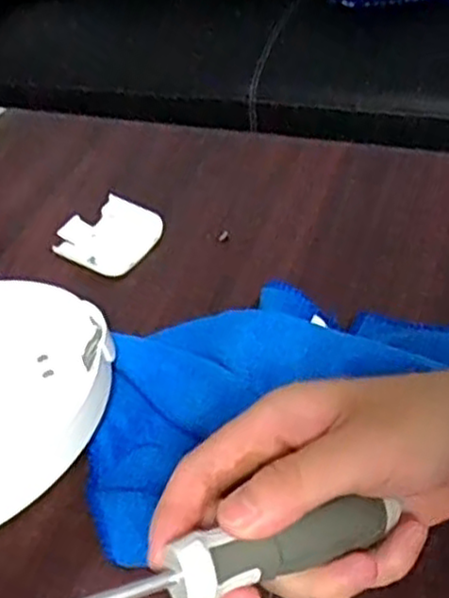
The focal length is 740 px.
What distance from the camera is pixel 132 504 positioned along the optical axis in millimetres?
406

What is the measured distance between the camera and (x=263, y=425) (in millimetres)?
261

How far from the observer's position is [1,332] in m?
0.49

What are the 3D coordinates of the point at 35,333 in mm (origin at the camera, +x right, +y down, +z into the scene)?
(-120, 23, 483)

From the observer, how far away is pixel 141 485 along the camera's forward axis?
0.41 metres

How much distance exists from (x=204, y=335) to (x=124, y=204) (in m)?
0.20

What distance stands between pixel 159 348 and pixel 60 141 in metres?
0.37

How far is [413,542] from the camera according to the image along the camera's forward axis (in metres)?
0.26

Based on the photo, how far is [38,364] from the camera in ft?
1.55

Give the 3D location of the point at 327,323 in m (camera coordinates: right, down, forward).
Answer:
(0.069, 0.017, 0.484)

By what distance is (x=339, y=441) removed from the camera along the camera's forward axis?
0.788ft

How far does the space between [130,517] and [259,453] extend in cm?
16.8

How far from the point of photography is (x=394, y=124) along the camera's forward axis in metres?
1.54

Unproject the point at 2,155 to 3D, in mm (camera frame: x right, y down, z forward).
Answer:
(-213, -137, 742)

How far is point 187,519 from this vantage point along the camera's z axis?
254 millimetres

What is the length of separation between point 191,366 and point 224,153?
0.34m

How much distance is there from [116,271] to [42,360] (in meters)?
0.13

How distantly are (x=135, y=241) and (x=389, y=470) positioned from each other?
0.40 m
